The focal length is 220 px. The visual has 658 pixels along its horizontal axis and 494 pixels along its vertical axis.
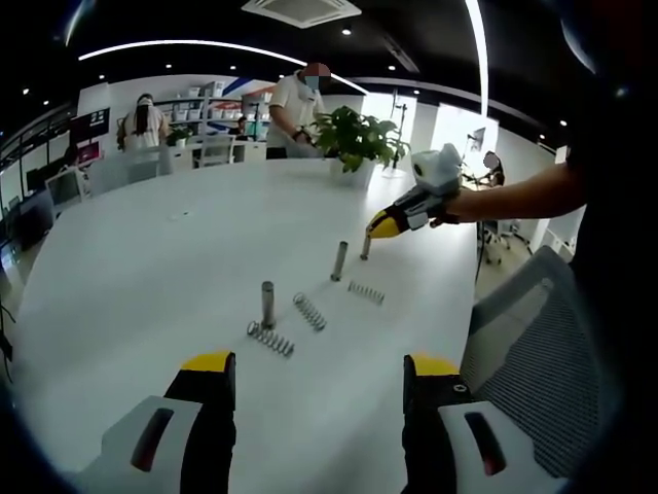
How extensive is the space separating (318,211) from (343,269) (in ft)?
0.81

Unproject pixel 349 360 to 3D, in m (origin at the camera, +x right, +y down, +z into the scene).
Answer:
(0.026, 0.106, 0.201)

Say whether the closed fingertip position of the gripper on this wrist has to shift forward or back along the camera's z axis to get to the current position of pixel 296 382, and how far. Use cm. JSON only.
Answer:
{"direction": "forward", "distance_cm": 5.7}

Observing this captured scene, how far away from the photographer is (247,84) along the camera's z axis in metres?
3.79

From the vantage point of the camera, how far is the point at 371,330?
0.24 meters

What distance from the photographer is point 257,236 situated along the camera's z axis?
15.43 inches

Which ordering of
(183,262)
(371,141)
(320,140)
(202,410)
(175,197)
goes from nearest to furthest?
(202,410) → (183,262) → (175,197) → (371,141) → (320,140)

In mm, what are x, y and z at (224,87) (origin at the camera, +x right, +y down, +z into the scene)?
(-2337, -3979, 3594)

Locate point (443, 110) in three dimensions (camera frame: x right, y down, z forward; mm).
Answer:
(2755, -3321, 3563)

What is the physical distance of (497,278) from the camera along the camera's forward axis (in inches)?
77.73

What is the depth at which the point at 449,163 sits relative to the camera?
26.0 centimetres

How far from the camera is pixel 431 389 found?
0.229 ft

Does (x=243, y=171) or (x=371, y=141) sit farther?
(x=243, y=171)

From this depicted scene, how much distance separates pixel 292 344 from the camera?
0.683 feet

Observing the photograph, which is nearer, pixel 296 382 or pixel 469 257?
pixel 296 382

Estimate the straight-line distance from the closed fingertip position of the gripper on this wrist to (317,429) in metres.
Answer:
0.09

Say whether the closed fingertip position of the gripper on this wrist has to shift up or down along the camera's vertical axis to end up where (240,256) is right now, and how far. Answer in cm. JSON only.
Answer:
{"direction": "up", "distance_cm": 5.7}

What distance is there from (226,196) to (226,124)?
16.064ft

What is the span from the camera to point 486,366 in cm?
19.0

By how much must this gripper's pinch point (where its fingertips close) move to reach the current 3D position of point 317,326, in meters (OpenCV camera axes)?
(-0.010, 0.021, 0.119)

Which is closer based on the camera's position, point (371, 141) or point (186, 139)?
point (371, 141)

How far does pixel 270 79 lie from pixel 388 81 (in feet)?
9.36

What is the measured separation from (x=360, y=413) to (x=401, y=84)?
18.993ft

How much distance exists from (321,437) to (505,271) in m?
3.19

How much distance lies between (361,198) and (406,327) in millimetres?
550

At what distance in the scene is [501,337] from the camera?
0.21 m

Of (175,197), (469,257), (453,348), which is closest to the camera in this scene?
(453,348)
